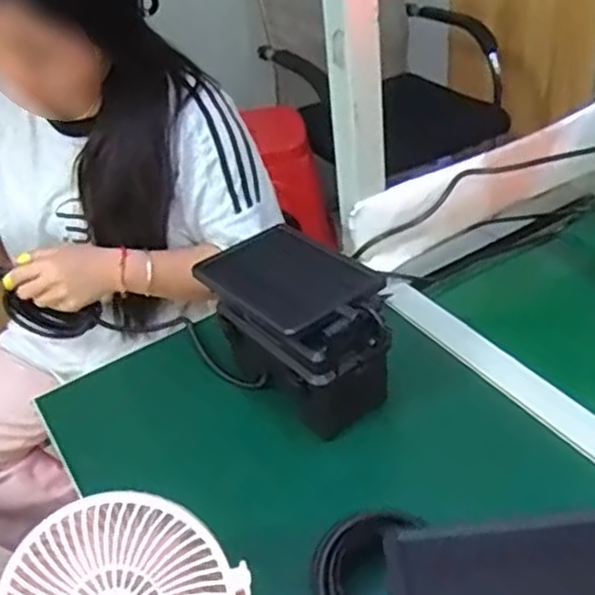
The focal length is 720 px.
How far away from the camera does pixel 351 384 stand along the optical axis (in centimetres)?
66.0

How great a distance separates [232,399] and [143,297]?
20.9cm

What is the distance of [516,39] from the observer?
2.14m

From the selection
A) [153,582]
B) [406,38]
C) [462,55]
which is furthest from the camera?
[462,55]

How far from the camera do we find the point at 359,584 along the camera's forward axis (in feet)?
1.84

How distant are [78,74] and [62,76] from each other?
0.069 feet

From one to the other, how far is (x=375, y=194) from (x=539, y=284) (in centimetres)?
38.9

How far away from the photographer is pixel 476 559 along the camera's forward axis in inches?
16.79

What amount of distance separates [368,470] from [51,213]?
56.6cm

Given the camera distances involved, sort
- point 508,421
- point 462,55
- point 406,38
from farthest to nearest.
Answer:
1. point 462,55
2. point 406,38
3. point 508,421

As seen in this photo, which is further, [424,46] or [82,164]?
[424,46]

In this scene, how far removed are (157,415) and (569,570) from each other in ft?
1.66

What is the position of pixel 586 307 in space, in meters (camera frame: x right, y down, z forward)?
(0.436, 0.016, 1.080)

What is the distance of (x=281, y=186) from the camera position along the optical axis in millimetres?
1813

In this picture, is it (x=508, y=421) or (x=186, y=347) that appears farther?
(x=186, y=347)

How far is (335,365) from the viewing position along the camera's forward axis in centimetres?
63.3

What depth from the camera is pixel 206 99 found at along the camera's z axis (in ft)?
3.01

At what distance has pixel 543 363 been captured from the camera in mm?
1132

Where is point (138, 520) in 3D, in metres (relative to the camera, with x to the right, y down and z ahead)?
(-0.105, 0.147, 0.467)

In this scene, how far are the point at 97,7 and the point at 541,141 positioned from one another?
0.56 metres

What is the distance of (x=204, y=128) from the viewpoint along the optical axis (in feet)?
2.98

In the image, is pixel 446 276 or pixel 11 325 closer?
pixel 446 276

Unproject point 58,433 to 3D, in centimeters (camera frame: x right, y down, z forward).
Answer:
(-25.8, 14.7, 77.3)
